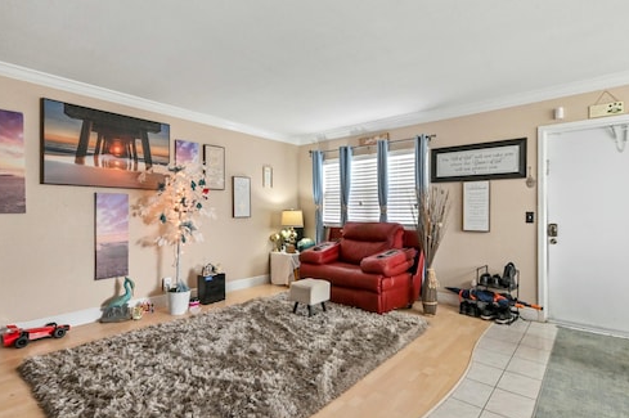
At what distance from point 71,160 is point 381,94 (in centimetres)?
349

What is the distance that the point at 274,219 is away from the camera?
5825 mm

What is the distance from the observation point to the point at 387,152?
16.5 feet

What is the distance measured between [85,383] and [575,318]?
15.1 feet

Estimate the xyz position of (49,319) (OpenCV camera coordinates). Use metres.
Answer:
(-2.68, 1.12, 3.38)

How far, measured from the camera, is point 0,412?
2.07m

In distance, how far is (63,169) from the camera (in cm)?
348

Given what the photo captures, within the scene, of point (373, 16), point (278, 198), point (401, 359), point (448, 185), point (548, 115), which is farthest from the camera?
point (278, 198)

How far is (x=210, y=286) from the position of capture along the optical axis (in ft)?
14.6

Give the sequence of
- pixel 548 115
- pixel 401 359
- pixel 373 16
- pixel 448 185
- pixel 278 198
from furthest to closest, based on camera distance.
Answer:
pixel 278 198 > pixel 448 185 > pixel 548 115 > pixel 401 359 > pixel 373 16

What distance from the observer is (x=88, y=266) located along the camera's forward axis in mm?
3654

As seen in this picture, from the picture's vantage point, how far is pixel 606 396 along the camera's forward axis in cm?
222

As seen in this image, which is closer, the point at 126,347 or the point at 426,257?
the point at 126,347

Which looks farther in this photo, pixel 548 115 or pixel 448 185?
pixel 448 185

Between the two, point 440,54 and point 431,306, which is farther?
point 431,306

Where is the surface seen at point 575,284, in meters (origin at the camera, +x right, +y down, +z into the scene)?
(2.82, 0.82, 3.59)

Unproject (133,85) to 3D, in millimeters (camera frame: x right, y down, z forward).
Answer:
(-1966, -1338, 3632)

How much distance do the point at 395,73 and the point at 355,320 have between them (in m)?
2.57

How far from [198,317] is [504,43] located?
3.96 m

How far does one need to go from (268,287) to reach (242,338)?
221 centimetres

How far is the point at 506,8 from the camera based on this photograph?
7.46ft

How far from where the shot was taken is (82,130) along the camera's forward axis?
11.9 ft

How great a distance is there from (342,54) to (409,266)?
269cm
